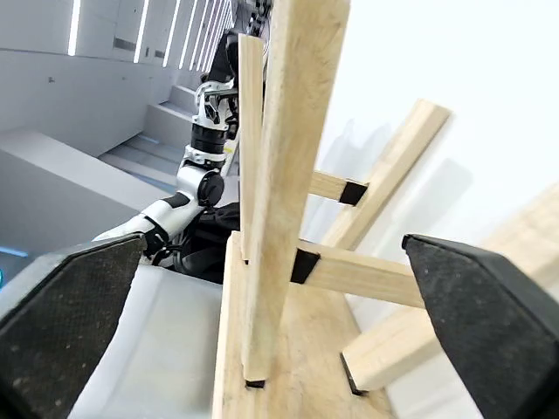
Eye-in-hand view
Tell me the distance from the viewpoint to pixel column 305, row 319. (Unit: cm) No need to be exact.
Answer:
Around 26 cm
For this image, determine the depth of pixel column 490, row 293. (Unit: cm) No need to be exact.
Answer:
Around 6 cm
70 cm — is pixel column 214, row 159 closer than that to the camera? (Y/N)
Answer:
Y
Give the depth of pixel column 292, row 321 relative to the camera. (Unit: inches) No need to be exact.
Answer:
Around 10 in
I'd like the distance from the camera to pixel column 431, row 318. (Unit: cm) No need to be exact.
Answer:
Around 8 cm
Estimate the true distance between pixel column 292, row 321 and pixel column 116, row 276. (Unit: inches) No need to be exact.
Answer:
Around 8 in
